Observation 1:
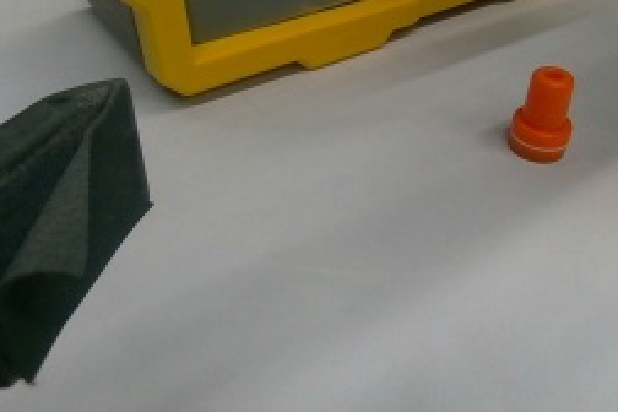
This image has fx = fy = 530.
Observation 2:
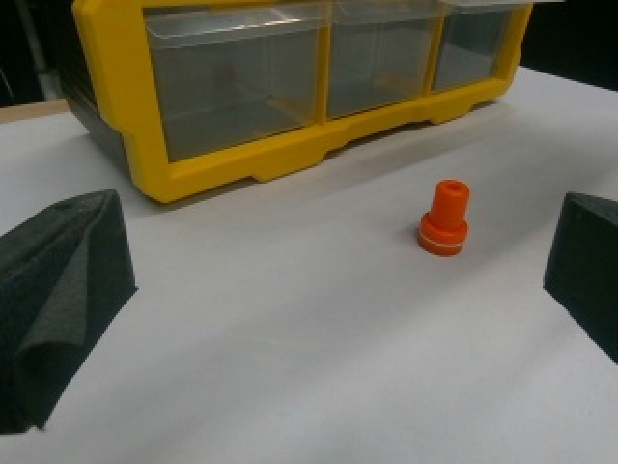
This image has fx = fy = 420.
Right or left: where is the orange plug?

right

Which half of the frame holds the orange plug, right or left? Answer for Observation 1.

right

